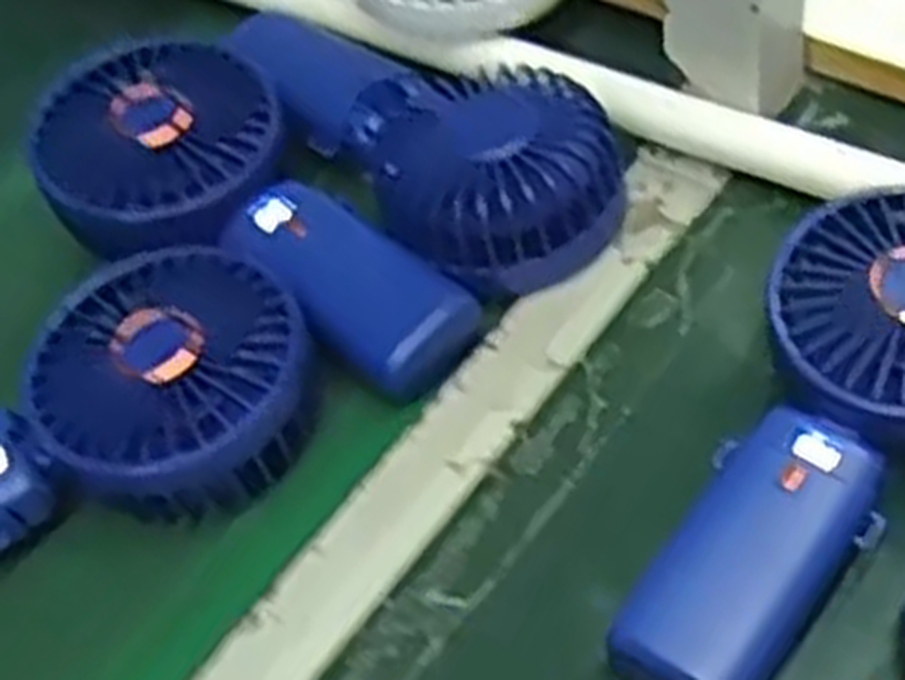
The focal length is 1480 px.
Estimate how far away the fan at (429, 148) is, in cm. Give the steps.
Edges: (252, 15), (605, 246)
True span ~ 15.7 cm
Span in pixels = sqrt((605 - 252)**2 + (246 - 15)**2) = 422 px
Depth = focal length * true span / span in pixels = 1480 * 15.7 / 422 = 55.1 cm
